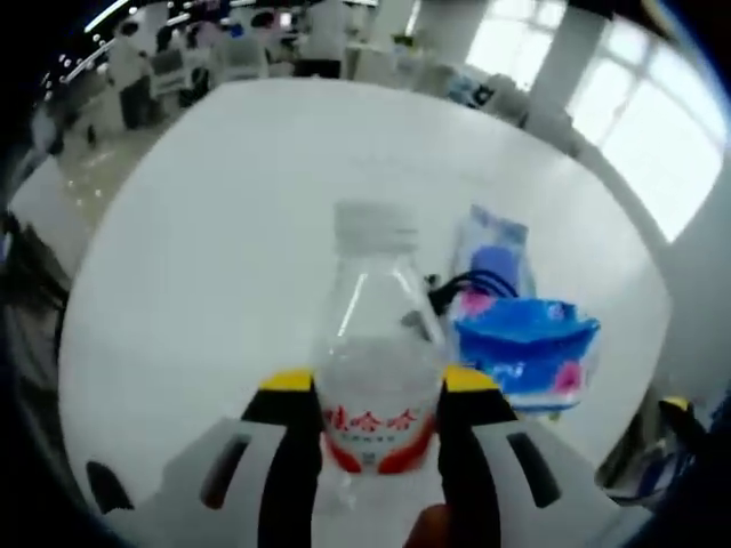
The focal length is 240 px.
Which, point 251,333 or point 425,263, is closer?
point 251,333

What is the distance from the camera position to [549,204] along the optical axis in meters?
0.478

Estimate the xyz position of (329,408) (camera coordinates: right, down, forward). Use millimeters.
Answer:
(-17, 51, 77)

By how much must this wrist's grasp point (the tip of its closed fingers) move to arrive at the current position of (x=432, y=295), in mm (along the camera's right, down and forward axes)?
(57, -25, 101)

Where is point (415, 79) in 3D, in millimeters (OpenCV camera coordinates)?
(349, -1647, 1637)

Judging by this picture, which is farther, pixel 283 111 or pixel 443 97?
pixel 443 97

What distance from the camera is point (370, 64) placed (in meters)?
1.940

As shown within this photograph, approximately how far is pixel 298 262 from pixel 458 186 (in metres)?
0.301

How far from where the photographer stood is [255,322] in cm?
19.6

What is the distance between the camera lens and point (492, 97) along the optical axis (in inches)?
60.36

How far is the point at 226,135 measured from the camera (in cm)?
35.1

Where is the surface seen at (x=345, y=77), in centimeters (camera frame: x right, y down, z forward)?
(-32.9, -211.2, 207.2)

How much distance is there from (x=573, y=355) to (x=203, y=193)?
454mm

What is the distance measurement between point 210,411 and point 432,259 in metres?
0.279

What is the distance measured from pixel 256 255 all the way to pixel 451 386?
0.730ft

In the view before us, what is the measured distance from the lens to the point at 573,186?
68.0cm

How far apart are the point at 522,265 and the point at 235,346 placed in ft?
1.187

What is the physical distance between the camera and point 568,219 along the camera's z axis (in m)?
0.470

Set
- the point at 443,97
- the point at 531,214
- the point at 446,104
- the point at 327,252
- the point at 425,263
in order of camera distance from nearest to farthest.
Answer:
the point at 327,252 < the point at 425,263 < the point at 531,214 < the point at 446,104 < the point at 443,97

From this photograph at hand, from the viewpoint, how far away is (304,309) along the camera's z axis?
0.701ft

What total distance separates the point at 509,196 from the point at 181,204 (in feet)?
1.870

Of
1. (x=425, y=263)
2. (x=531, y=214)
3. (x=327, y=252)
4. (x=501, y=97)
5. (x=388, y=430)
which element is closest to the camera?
(x=388, y=430)

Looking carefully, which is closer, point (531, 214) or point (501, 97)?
point (531, 214)

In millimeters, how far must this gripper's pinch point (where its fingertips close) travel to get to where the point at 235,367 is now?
128

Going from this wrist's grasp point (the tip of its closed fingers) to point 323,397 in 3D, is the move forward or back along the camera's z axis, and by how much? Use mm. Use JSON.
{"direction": "back", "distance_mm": 45}

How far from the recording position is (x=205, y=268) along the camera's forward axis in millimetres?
209

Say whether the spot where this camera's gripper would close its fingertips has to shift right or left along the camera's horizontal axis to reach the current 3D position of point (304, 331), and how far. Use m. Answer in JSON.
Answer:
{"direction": "left", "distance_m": 0.060}
